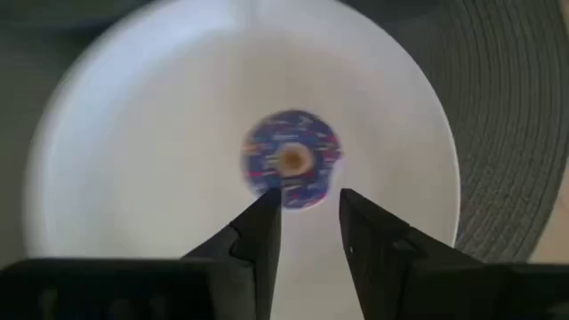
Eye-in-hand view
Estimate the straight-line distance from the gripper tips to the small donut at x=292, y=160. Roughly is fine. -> Something like 5 centimeters.
